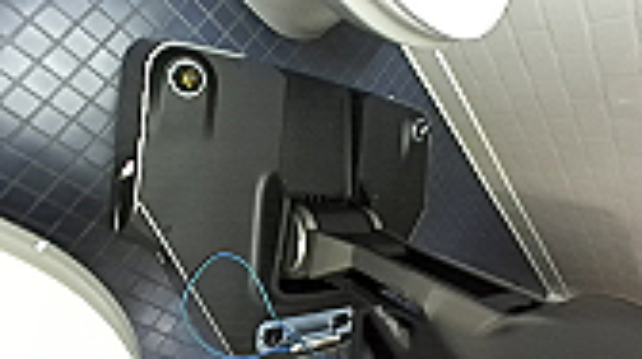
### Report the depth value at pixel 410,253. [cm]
From where the picture was taken, pixel 410,253 is about 52.8 centimeters away.

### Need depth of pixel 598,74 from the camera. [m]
Pixel 598,74 lies at roughly 0.792 meters from the camera.

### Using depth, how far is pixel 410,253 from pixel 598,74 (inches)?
Measured in 3D, the distance from pixel 410,253 to pixel 598,74 is 27.0 inches.

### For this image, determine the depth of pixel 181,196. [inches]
Pixel 181,196 sits 21.0 inches from the camera.

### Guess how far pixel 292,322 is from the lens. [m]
The camera is separated from pixel 292,322 by 0.654 meters.

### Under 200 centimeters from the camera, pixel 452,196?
Yes

